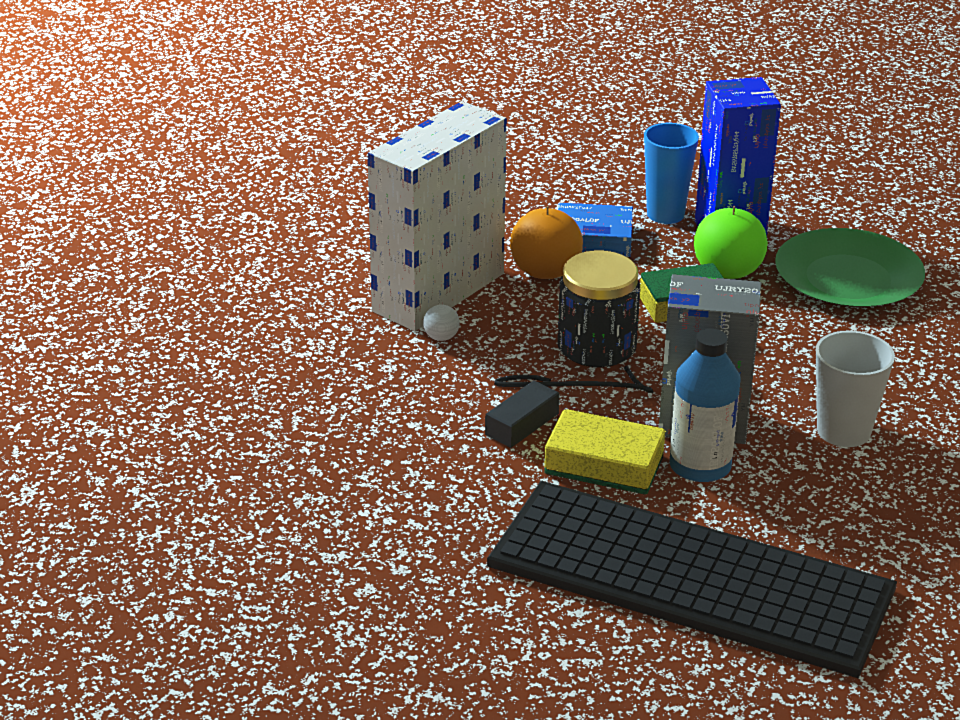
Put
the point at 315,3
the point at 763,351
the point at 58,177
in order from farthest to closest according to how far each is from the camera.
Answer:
the point at 315,3, the point at 58,177, the point at 763,351

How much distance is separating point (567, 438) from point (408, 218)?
31.5cm

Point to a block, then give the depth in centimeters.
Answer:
(522,414), 198.1 centimeters

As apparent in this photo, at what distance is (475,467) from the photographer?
1956mm

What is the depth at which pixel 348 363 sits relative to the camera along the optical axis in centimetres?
210.5

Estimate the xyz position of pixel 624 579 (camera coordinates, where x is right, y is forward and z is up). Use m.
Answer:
(0.133, 1.791, -0.202)

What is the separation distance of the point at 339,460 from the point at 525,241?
391 mm

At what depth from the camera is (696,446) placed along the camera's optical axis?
1916 mm

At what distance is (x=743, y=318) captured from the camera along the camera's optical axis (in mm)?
1906

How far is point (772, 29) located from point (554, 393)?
39.92 inches

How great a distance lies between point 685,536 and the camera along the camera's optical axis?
6.061ft

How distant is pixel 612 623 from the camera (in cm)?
176.7

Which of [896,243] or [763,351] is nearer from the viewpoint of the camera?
[763,351]

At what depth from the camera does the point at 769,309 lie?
2201 mm

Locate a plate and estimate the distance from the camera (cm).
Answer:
[850, 266], 227.1 cm

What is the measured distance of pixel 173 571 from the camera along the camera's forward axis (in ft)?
5.973

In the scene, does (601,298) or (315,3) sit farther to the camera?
(315,3)

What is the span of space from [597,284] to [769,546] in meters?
0.365

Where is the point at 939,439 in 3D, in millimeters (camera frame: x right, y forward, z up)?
(473, 2001, -82)
